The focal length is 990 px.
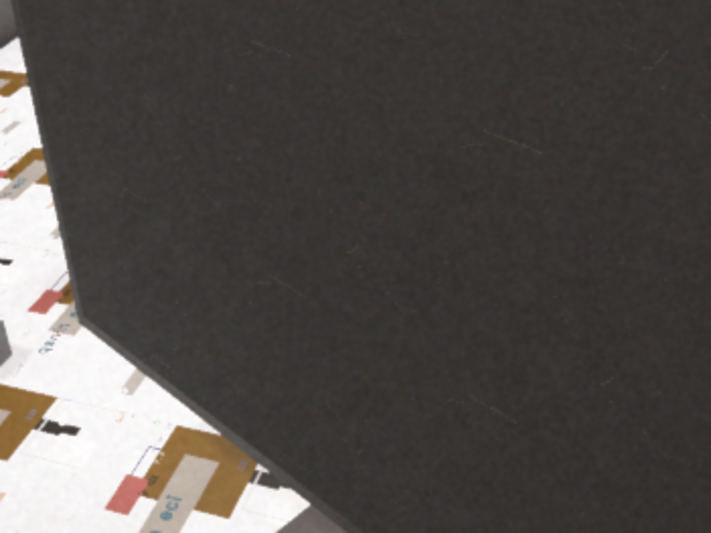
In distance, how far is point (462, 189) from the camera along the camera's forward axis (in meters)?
0.339

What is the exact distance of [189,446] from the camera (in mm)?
694

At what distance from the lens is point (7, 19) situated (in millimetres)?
1297

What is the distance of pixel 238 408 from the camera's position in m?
0.531

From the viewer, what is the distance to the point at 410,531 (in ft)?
1.513

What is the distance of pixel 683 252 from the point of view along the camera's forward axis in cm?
28.7

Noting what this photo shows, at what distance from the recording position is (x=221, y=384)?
533mm

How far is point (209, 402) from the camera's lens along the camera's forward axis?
553mm

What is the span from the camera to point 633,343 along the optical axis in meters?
0.316
